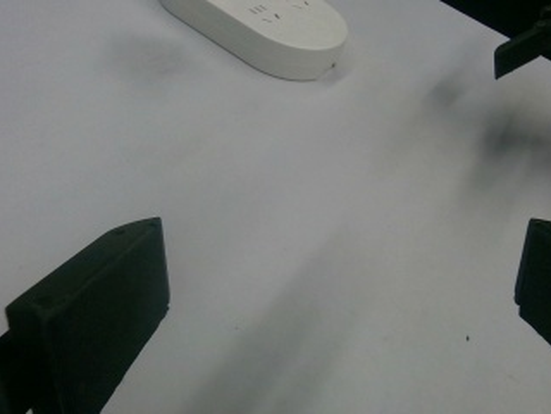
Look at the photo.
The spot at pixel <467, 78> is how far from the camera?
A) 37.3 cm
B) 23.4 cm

A) 37.3 cm

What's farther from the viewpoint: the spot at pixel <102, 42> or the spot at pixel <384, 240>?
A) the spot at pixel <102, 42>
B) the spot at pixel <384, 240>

A) the spot at pixel <102, 42>

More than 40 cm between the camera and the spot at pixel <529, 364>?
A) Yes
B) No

B) No

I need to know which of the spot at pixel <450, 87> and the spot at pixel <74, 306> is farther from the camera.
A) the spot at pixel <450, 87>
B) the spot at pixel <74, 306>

A) the spot at pixel <450, 87>

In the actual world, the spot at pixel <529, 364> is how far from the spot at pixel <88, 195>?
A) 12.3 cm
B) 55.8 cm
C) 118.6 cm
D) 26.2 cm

D) 26.2 cm

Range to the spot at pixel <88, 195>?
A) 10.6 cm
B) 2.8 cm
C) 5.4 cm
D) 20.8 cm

D) 20.8 cm

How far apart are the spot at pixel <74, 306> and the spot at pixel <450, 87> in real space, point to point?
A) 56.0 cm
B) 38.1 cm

B) 38.1 cm

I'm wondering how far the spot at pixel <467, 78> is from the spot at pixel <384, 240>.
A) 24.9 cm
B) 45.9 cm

A) 24.9 cm

